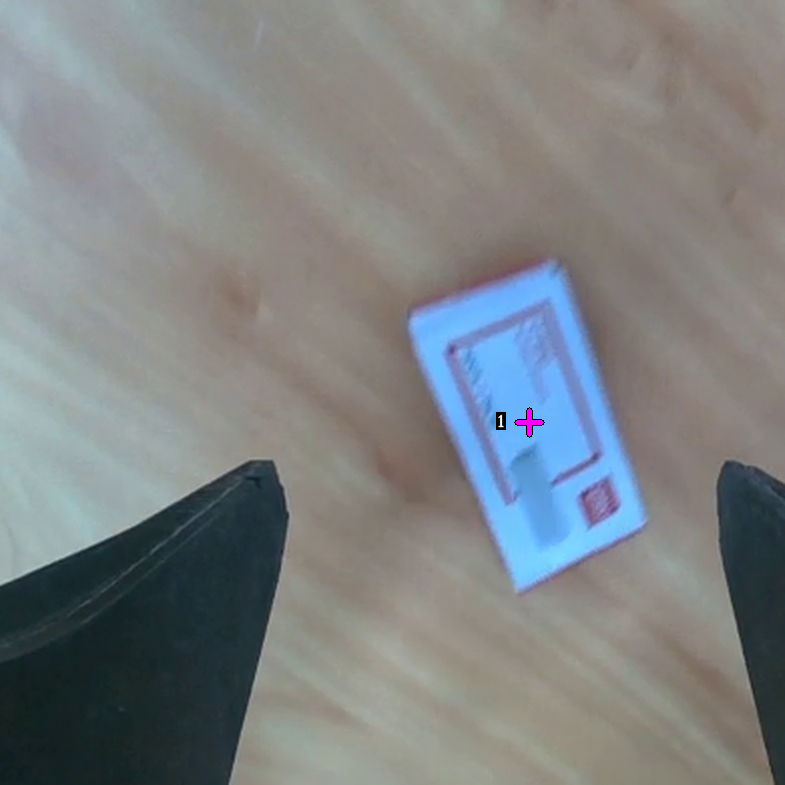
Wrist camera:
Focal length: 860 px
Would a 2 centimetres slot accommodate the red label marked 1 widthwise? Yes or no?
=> no
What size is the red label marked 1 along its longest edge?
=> approx. 7.4 centimetres
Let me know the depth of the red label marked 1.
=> approx. 20.9 centimetres
